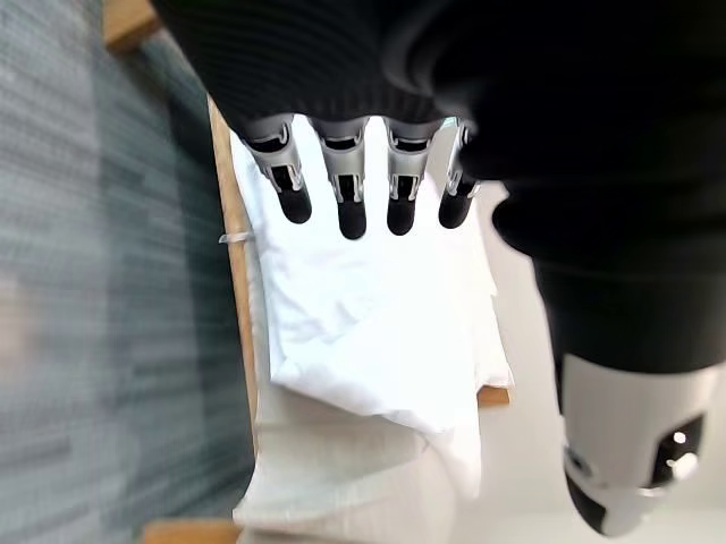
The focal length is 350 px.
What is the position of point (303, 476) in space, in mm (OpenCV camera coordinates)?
(-94, 256, 494)

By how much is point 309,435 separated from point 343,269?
0.824ft

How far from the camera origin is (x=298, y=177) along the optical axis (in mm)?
141

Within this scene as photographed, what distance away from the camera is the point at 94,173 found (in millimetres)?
682

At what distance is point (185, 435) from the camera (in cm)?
77.8

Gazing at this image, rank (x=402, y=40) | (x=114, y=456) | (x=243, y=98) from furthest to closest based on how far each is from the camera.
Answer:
(x=114, y=456) > (x=243, y=98) > (x=402, y=40)

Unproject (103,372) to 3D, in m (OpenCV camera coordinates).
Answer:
(-0.474, 0.142, 0.632)

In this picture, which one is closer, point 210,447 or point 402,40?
point 402,40

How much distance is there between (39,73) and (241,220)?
470 mm

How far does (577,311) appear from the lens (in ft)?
0.22

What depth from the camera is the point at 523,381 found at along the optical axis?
2.956ft

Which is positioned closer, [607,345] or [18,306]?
[607,345]

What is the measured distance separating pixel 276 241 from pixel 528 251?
44.6 centimetres

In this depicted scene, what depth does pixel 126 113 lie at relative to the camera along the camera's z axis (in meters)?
0.76

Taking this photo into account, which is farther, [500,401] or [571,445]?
[500,401]

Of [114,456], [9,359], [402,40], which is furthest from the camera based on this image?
[114,456]

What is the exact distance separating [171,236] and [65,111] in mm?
287

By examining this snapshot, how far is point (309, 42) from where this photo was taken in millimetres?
62

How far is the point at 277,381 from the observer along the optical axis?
0.44 meters

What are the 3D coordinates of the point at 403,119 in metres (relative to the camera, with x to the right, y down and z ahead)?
(0.007, -0.040, 0.081)

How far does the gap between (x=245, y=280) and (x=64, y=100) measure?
1.688 ft

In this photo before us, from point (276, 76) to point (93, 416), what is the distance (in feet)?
2.44

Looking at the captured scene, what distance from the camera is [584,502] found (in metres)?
0.08
